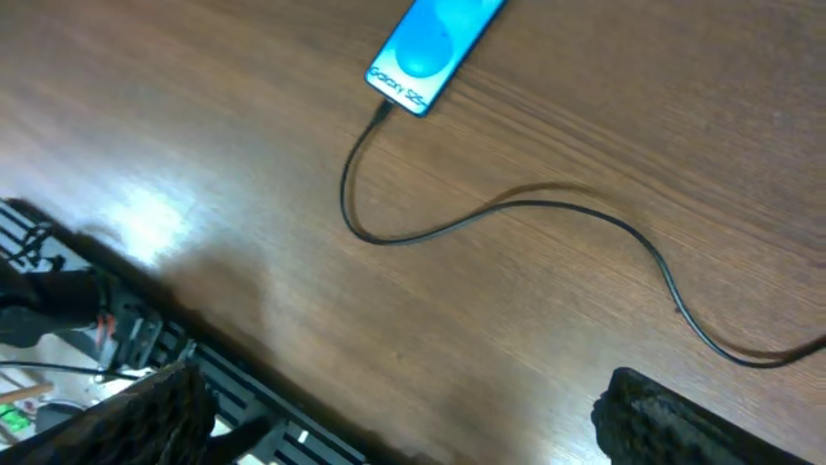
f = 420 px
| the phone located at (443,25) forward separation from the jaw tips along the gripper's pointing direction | 36.8 cm |
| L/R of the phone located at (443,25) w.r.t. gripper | Right |
